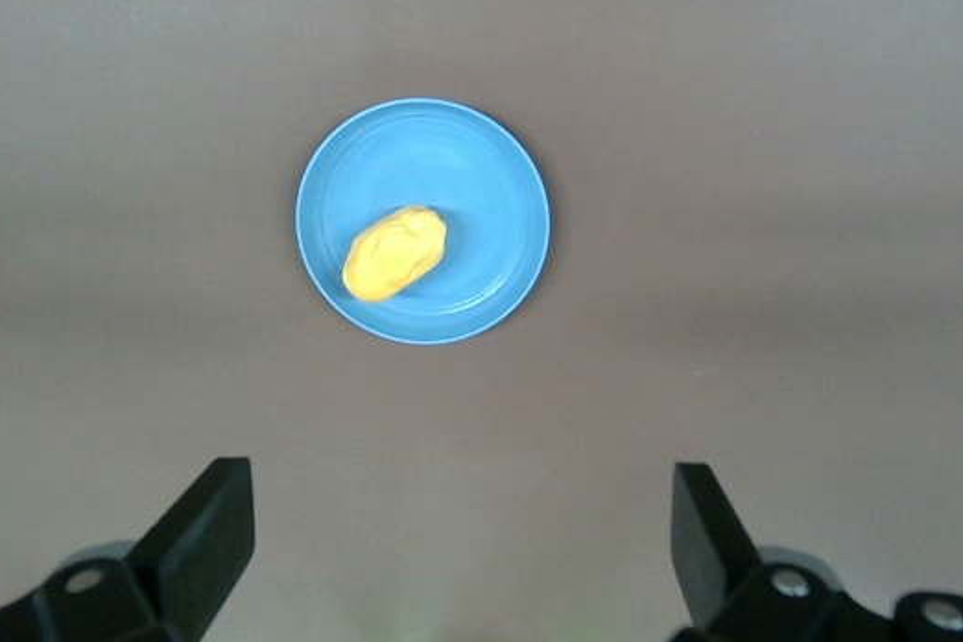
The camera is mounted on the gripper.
Operator: How far do the fingertips need to slide left or right to match up with the potato (inches)? No need to be exact.
Robot: left by 3 in
Operator: how far do my fingers have to go to hit the plate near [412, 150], each way
I need it in inches. No need to be exact.
Robot: left by 3 in, up by 3 in and forward by 16 in
Operator: Along the direction of approach, how far does the potato lie ahead of the tips (inches)? No need to be exact.
Robot: 15 in
